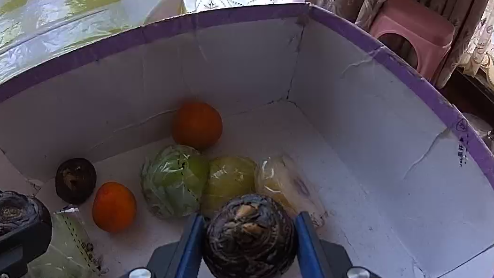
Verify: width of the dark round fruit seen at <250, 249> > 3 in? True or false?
false
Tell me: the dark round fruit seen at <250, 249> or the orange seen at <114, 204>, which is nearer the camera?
the dark round fruit
